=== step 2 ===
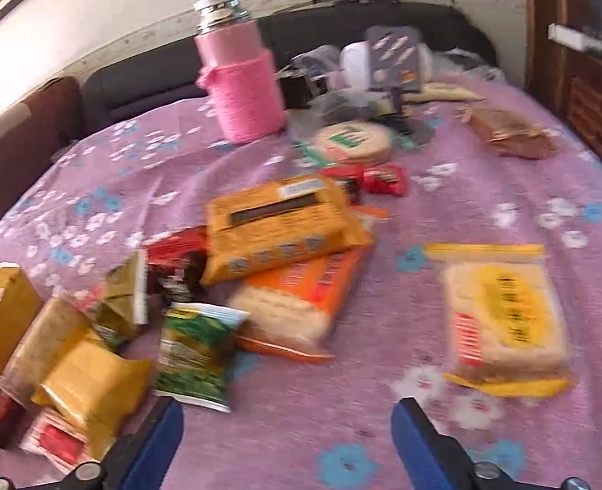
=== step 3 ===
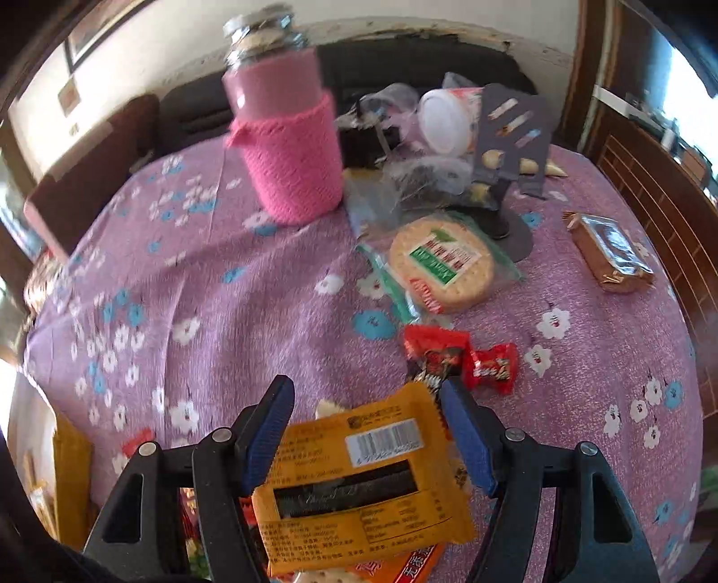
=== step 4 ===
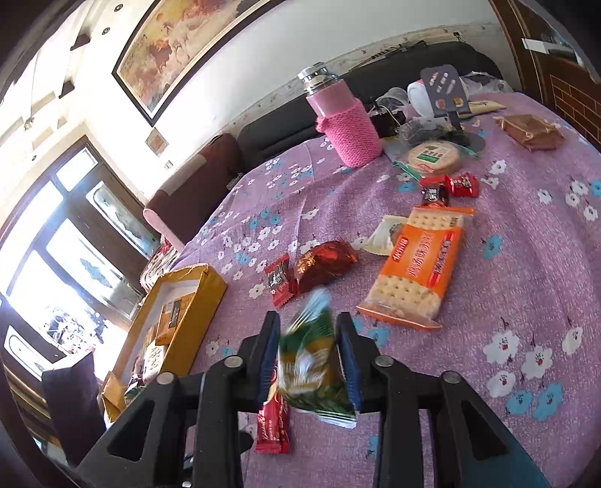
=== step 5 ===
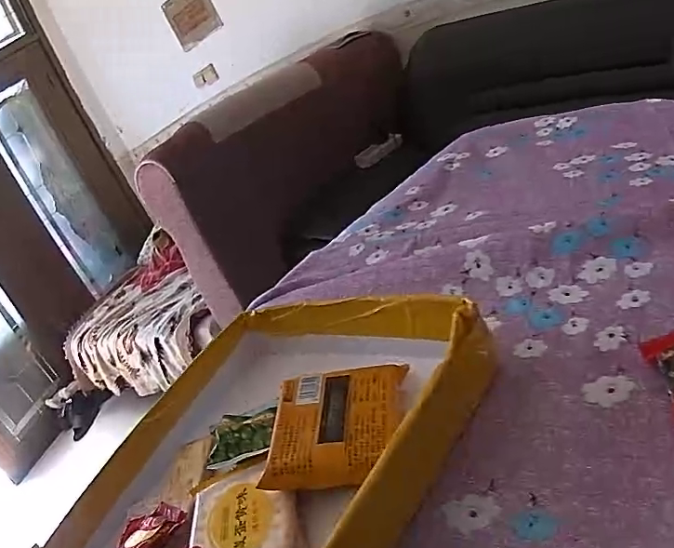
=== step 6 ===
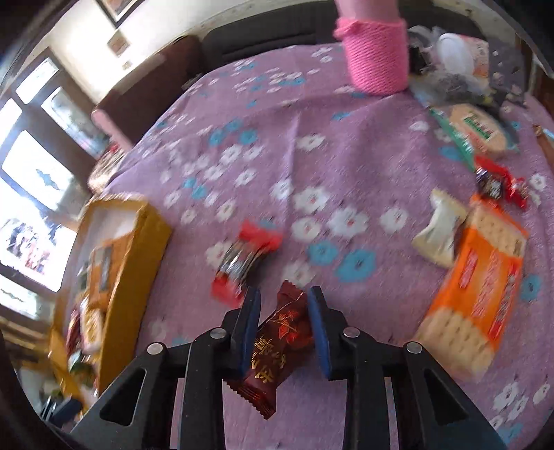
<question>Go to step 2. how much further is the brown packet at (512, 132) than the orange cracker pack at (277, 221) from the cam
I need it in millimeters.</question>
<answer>77</answer>
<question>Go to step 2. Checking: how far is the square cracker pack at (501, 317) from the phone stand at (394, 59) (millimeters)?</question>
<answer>290</answer>
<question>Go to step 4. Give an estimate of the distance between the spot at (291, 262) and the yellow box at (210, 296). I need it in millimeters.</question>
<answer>129</answer>
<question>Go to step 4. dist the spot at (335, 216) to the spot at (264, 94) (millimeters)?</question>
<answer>1670</answer>
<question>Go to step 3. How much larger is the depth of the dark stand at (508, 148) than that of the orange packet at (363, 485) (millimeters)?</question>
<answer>60</answer>
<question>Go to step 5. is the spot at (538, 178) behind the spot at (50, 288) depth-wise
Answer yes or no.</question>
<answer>no</answer>
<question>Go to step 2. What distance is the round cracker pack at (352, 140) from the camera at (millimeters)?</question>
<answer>329</answer>
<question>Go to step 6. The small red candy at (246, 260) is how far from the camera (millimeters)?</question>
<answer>147</answer>
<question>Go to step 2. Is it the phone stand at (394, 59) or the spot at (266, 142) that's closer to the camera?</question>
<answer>phone stand at (394, 59)</answer>
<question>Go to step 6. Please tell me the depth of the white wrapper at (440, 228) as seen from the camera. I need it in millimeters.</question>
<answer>109</answer>
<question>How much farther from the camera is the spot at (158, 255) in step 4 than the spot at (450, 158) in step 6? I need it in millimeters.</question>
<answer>2204</answer>
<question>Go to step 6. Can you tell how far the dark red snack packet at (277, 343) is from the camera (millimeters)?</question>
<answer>102</answer>
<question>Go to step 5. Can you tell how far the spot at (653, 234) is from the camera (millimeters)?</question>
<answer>354</answer>
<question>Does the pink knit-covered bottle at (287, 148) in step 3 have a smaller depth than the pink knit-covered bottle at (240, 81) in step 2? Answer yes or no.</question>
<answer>yes</answer>
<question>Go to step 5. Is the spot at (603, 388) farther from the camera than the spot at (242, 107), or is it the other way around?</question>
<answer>spot at (242, 107)</answer>
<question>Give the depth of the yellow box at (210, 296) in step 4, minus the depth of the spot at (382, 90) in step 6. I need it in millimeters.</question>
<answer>117</answer>
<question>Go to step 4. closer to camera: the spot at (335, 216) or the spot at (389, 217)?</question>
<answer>spot at (389, 217)</answer>
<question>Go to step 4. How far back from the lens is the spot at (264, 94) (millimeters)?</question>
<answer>1411</answer>
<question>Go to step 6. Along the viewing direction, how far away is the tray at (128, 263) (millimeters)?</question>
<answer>154</answer>
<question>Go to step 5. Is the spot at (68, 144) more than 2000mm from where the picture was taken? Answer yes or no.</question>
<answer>yes</answer>
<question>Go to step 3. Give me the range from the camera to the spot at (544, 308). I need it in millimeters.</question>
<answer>169</answer>
